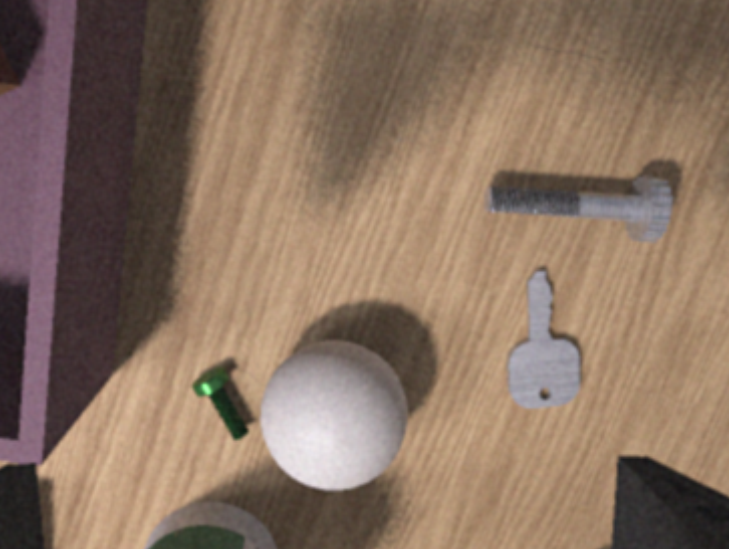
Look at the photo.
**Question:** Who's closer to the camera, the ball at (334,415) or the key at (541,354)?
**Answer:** Looks like the ball.

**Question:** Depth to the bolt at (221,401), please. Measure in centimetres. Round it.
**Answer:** Its depth is about 23 centimetres.

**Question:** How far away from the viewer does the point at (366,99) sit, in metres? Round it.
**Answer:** I'd say 0.22 metres.

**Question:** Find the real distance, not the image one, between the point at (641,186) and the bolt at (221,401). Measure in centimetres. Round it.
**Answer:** 14 centimetres

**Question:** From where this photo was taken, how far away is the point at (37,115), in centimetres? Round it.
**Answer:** The depth is 21 centimetres.

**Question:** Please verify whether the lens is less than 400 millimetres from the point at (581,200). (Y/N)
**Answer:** Y

